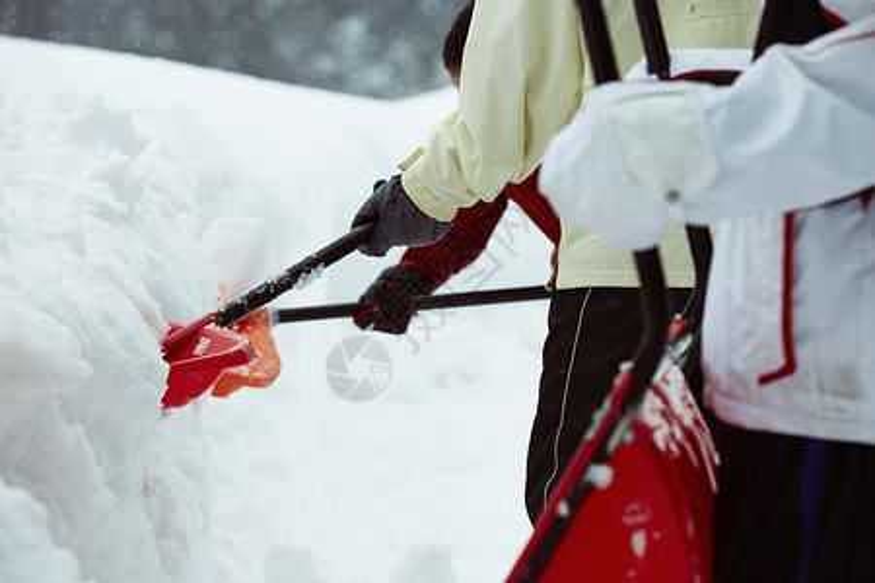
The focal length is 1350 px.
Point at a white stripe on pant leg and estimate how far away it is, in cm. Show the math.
Pixel: (566, 399)
Edge pixels: (545, 506), (590, 290)
Size in pixels = √((590 − 545)² + (506 − 290)²) = 221 px
Actual size ≈ 41.7 cm
Depth = focal length × actual size ÷ size in pixels = 1350 × 41.7 ÷ 221 = 254.7 cm
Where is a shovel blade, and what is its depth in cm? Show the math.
Pixel: (203, 364)
Edge pixels: (162, 399), (242, 335)
Size in pixels = √((242 − 162)² + (399 − 335)²) = 102 px
Actual size ≈ 21.6 cm
Depth = focal length × actual size ÷ size in pixels = 1350 × 21.6 ÷ 102 = 285.9 cm
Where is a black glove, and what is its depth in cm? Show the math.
Pixel: (397, 220)
Edge pixels: (358, 210), (446, 234)
Size in pixels = √((446 − 358)² + (234 − 210)²) = 91 px
Actual size ≈ 19.4 cm
Depth = focal length × actual size ÷ size in pixels = 1350 × 19.4 ÷ 91 = 287.8 cm
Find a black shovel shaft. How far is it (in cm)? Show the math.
Pixel: (419, 304)
Edge pixels: (273, 317), (549, 292)
Size in pixels = √((549 − 273)² + (317 − 292)²) = 277 px
Actual size ≈ 73.8 cm
Depth = focal length × actual size ÷ size in pixels = 1350 × 73.8 ÷ 277 = 359.7 cm
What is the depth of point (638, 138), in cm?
183.1
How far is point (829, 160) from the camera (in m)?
1.836
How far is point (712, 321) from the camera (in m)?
2.018
